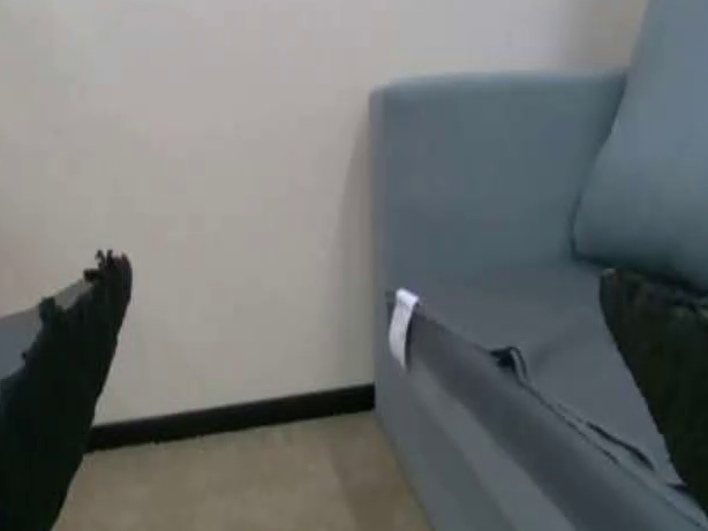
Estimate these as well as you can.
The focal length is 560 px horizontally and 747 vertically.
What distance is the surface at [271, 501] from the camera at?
around 104 cm
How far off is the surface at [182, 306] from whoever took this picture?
around 120 cm
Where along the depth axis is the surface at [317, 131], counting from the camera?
around 123 cm
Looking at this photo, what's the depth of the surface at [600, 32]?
around 137 cm
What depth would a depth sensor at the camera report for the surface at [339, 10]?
around 121 cm
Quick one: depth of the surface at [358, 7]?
around 122 cm
